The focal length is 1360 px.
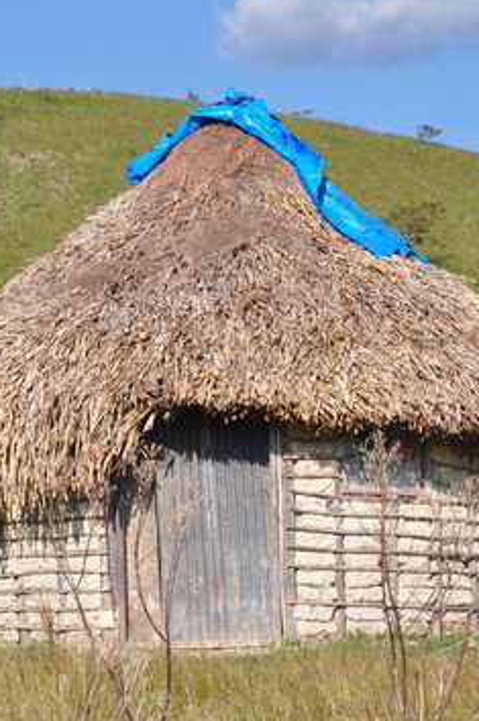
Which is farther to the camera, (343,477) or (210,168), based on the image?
(210,168)

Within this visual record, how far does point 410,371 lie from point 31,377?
3.15 m

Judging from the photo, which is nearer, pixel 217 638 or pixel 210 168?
pixel 217 638

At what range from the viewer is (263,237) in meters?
12.2

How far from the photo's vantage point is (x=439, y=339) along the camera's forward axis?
11960 millimetres

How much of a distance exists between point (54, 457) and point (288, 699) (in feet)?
15.6

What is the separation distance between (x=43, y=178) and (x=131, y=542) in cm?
2951

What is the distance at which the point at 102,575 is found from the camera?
11245 mm

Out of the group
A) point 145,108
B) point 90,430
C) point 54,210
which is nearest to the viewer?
point 90,430

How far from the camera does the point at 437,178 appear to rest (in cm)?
4449

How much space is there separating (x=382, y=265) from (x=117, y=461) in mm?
3434

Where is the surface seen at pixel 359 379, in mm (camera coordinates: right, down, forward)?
(979, 158, 11101)

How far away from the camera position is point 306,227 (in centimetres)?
1289

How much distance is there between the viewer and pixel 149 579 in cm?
1127

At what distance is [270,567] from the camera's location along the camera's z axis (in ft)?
37.3

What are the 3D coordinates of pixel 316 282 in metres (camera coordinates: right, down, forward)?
(0.68, -0.68, 11.90)

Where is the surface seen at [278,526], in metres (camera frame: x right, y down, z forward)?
(0.32, 1.39, 11.34)

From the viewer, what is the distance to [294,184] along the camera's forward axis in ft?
44.0

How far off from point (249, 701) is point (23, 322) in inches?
243

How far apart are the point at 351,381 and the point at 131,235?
301 centimetres

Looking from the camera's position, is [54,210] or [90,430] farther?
[54,210]

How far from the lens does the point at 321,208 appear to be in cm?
1344

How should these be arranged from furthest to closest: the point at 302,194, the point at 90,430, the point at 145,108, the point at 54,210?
the point at 145,108 > the point at 54,210 > the point at 302,194 > the point at 90,430
